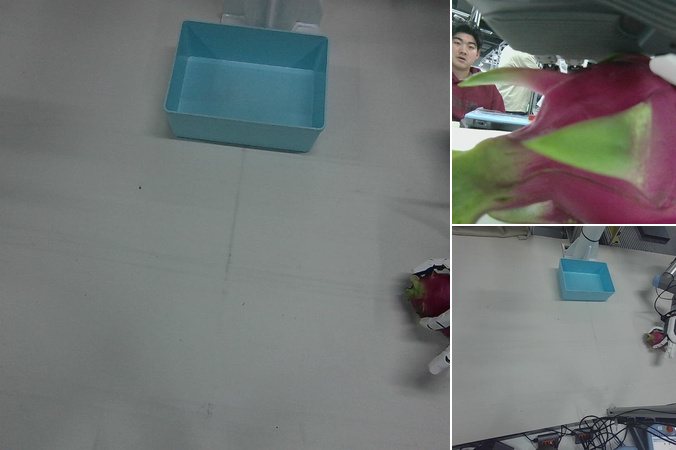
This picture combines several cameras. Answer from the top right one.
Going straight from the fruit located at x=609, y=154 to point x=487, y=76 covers 8.5cm.
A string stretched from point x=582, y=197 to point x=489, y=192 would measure 3.7cm.
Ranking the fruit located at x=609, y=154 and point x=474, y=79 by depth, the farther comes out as point x=474, y=79.
